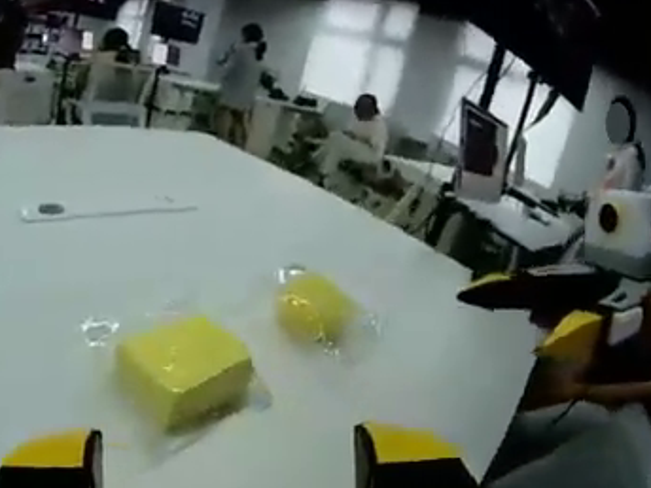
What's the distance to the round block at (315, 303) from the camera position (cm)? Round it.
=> I'd estimate 42 cm.
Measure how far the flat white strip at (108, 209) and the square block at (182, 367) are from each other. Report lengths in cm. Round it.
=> Best guess: 38 cm.
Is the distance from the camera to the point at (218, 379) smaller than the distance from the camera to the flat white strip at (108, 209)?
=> Yes
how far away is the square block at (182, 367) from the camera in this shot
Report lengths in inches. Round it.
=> The depth is 10 in.
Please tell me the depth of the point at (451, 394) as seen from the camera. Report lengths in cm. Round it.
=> Approximately 42 cm.
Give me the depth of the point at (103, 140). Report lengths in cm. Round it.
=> About 88 cm.
